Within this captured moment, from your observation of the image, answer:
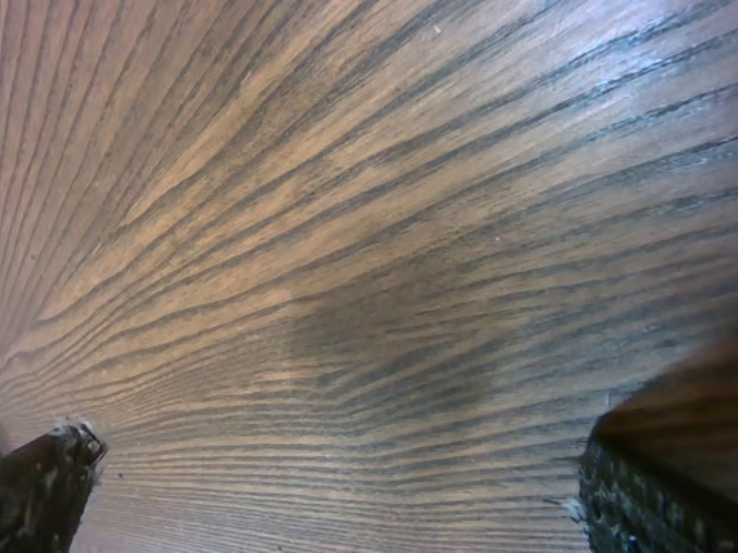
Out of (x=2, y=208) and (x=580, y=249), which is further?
(x=2, y=208)

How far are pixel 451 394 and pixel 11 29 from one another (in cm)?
18.8

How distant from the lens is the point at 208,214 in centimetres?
14.0

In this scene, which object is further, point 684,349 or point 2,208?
point 2,208

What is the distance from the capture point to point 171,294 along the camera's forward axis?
0.555 feet

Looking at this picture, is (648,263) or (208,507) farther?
(208,507)

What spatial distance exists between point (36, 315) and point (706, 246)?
11.78 inches

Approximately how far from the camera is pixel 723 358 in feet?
0.260

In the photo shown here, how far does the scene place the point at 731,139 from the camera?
6.9cm

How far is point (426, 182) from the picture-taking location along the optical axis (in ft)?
0.318

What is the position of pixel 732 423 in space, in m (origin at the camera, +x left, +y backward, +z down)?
(-0.058, -0.082, 0.023)

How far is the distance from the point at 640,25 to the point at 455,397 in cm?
7.7

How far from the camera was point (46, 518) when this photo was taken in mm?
76

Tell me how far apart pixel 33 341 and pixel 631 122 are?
1.059 ft

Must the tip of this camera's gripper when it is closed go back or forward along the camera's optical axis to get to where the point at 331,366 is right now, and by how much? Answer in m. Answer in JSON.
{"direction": "forward", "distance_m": 0.039}

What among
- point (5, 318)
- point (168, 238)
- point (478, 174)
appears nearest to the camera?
point (478, 174)

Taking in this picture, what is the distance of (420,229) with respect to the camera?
0.334 ft

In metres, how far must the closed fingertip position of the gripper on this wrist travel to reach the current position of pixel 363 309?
0.036

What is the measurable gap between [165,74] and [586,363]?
0.122 meters

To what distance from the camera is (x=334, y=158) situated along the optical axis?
10.7 centimetres

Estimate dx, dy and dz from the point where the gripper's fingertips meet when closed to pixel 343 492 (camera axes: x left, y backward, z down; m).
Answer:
(0.003, -0.058, 0.032)

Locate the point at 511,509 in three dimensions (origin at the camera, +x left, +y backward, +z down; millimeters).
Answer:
(-33, -116, 54)

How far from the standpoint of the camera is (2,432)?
0.440 m

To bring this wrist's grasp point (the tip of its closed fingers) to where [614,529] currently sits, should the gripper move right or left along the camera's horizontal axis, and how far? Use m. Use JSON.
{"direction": "right", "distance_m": 0.047}

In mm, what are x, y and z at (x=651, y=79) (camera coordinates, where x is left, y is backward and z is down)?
(-39, -71, -28)

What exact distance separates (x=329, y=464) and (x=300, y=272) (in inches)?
2.52

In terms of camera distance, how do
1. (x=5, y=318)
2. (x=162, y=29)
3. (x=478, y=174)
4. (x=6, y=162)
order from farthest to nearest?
(x=5, y=318) > (x=6, y=162) > (x=162, y=29) > (x=478, y=174)
